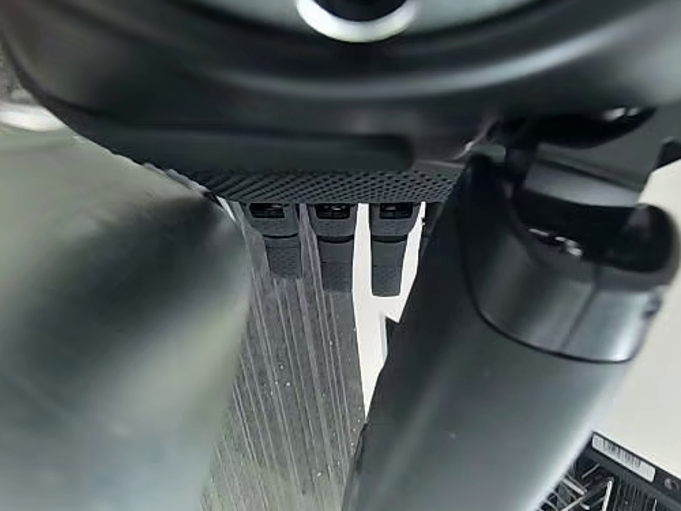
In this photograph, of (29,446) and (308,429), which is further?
(308,429)

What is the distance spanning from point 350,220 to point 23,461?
115 mm

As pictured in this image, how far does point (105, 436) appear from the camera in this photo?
80 mm

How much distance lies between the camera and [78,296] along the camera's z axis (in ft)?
0.266

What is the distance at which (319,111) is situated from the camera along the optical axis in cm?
5.4

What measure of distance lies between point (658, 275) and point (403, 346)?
3.5cm

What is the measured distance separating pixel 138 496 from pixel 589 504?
1.603ft

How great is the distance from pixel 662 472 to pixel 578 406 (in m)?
0.403

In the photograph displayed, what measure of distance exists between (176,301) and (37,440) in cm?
4.3

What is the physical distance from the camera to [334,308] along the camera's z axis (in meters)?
0.797

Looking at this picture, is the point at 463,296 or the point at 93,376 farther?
the point at 93,376

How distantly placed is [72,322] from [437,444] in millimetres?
67

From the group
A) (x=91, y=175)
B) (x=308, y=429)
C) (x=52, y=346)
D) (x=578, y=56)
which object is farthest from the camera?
(x=308, y=429)

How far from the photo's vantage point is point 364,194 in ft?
0.351

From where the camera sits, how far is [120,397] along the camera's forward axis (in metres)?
0.083

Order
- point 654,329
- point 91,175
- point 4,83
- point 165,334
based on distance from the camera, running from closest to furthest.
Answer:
1. point 165,334
2. point 91,175
3. point 654,329
4. point 4,83

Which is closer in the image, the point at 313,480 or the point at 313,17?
the point at 313,17

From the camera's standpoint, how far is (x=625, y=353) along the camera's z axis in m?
0.048

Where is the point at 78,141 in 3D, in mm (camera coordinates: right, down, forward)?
(-89, -39, 151)

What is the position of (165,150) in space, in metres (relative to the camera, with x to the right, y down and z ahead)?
(-0.026, -0.016, 0.066)

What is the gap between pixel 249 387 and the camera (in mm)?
758

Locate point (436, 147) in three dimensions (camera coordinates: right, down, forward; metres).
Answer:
(0.014, -0.016, 0.061)

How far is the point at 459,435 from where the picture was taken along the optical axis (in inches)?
2.28
